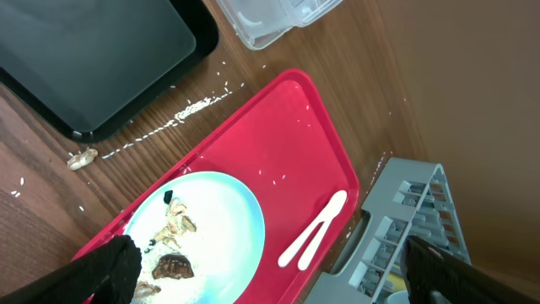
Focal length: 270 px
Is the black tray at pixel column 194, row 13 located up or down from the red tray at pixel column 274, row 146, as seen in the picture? Up.
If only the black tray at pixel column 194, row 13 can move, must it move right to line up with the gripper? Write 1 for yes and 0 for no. 1
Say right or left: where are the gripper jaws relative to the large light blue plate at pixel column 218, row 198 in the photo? Right.
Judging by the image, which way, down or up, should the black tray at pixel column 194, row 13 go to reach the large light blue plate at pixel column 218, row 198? Down.
